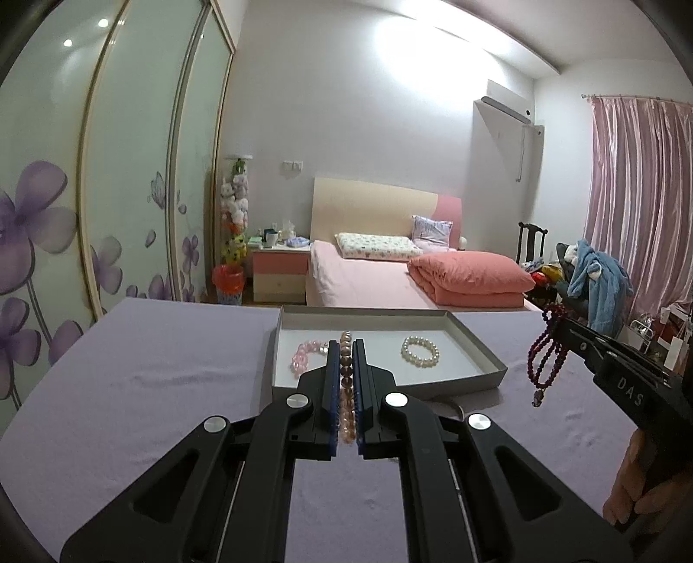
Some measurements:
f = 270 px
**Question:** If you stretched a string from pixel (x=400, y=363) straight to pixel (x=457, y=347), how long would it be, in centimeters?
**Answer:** Looks like 12.4 cm.

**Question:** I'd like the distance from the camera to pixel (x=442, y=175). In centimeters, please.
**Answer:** Looks like 233.5 cm.

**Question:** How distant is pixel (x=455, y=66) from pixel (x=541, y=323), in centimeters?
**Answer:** The distance is about 280.7 cm.

